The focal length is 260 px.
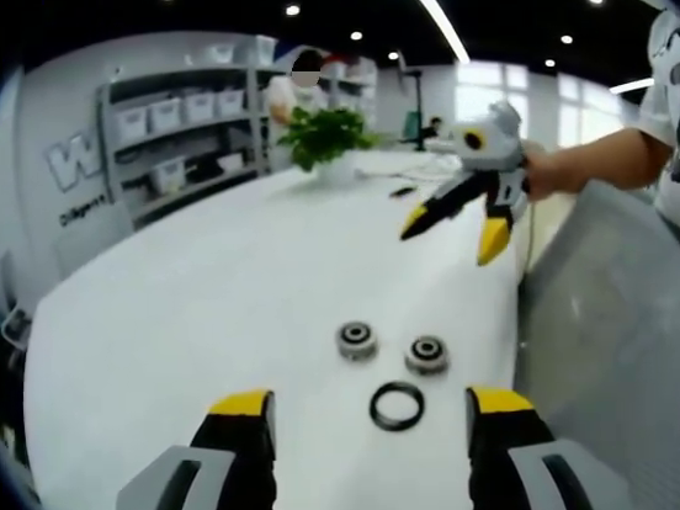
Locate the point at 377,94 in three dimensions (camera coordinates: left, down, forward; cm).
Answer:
(-65.2, -315.6, 439.0)

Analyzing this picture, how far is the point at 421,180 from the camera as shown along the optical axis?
3.020 ft

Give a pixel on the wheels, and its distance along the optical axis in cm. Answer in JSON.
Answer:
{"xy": [356, 339], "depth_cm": 24.5}

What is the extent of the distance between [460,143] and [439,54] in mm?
5234

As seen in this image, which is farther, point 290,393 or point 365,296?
point 365,296

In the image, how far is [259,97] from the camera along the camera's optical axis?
229.5 cm

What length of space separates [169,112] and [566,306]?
244.9cm

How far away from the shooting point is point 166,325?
12.29 inches

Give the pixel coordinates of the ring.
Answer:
[397, 404]

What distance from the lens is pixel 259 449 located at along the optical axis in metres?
0.062

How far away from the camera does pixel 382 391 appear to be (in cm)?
20.5

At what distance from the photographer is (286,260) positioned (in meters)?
0.447

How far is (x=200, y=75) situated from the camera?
1722 mm

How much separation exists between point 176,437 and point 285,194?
32.99 inches

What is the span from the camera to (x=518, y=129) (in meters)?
0.218

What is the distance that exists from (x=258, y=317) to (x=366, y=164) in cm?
116.8

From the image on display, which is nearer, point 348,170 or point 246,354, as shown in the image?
point 246,354

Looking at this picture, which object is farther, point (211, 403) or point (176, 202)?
point (176, 202)

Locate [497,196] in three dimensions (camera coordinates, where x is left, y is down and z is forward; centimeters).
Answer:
(-16.2, -6.4, 23.3)
